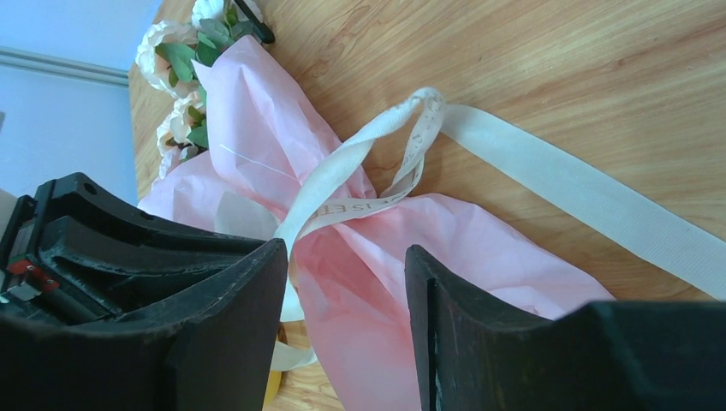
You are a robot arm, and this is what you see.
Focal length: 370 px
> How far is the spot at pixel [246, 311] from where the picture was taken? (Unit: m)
0.096 meters
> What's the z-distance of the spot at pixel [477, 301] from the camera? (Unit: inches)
3.3 inches
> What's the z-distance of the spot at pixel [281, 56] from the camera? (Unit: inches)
14.9 inches
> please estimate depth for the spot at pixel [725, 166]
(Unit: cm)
14.4 centimeters
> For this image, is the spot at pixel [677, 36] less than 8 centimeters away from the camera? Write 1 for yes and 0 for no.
0
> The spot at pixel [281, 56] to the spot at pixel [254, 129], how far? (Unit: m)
0.134 meters
